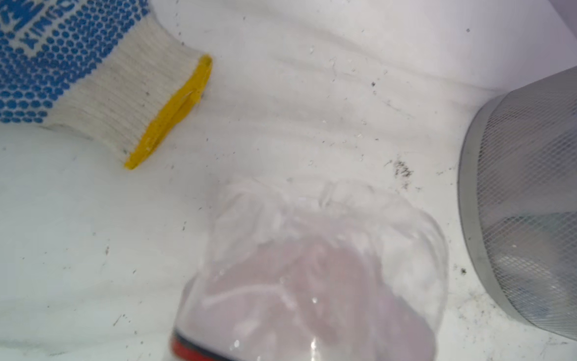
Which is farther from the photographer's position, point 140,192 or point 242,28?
point 242,28

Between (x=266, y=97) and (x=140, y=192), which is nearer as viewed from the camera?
(x=140, y=192)

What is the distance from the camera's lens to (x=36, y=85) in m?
0.150

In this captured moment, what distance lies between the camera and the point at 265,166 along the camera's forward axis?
0.699 feet

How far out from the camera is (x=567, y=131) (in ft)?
0.719

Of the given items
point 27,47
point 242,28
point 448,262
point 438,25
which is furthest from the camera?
point 438,25

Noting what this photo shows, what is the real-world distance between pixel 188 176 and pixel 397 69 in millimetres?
188

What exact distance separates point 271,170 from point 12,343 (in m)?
0.148

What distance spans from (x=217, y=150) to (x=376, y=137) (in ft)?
0.411

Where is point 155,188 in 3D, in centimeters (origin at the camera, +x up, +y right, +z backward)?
(-0.4, -7.3, -18.4)

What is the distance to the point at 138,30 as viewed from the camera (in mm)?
177

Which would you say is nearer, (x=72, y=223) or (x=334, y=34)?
(x=72, y=223)

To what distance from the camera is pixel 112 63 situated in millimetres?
172

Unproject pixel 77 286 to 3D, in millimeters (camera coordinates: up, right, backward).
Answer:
(-48, -103, -165)

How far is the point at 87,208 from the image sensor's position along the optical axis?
0.555 ft

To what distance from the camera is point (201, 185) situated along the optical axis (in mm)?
195

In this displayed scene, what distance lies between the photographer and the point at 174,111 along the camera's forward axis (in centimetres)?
17.9

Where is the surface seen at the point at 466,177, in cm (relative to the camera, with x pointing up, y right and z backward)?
(0.3, 15.2, -28.4)

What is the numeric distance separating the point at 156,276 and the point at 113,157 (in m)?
0.063

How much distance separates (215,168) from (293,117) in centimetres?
6.3

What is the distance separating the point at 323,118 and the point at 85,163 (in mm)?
149

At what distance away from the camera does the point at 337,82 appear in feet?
0.799

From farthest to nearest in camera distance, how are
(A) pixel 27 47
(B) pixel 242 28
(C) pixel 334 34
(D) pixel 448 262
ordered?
(D) pixel 448 262, (C) pixel 334 34, (B) pixel 242 28, (A) pixel 27 47
